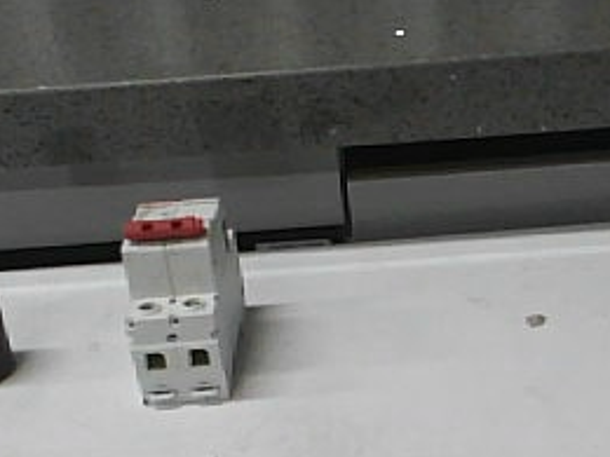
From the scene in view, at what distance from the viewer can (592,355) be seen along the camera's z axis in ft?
1.55

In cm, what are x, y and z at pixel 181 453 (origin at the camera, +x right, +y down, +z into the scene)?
(-4.7, 8.7, 44.7)

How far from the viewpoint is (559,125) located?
548mm

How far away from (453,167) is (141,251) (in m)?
0.19

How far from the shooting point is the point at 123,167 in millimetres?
583

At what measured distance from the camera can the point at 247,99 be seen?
0.55 m

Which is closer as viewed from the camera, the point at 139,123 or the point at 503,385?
the point at 503,385

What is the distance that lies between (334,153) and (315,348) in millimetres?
114

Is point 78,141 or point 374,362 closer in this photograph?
point 374,362

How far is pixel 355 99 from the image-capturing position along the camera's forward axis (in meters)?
0.55

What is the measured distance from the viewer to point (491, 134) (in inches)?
21.79

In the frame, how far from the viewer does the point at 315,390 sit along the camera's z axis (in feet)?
1.56

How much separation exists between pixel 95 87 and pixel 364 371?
18.9 centimetres

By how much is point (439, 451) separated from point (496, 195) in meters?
0.19

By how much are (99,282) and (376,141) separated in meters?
0.16

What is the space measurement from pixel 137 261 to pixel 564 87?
21.7 cm

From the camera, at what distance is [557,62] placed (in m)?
0.53

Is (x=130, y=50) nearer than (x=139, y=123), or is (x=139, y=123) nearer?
(x=139, y=123)

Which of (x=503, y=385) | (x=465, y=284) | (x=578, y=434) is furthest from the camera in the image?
(x=465, y=284)

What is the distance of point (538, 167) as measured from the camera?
0.57 meters

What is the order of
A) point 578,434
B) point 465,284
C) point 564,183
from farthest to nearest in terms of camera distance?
point 564,183 → point 465,284 → point 578,434

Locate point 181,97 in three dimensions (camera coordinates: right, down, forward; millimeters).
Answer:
(-58, -62, 553)

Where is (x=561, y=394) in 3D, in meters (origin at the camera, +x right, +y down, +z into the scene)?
(0.102, 0.066, 0.451)
